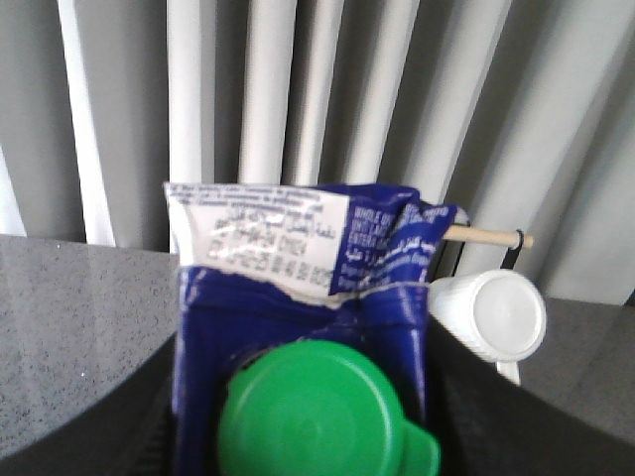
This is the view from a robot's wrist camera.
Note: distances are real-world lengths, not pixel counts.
The vector from the spot at pixel (195,127) to the spot at pixel (207,455) has a length of 19 inches.
Out of the spot at pixel (453,90) and the spot at pixel (207,455), the one further from the camera is the spot at pixel (453,90).
The distance between the lens and the spot at pixel (284,262) is 3 inches.
Given the spot at pixel (198,190) and the spot at pixel (73,103), the farther one from the lens is the spot at pixel (73,103).
Relative to the camera, the spot at pixel (195,127) sits at a depth of 21 inches.
From the viewpoint of this photo, the spot at pixel (579,326) is 25 inches away.
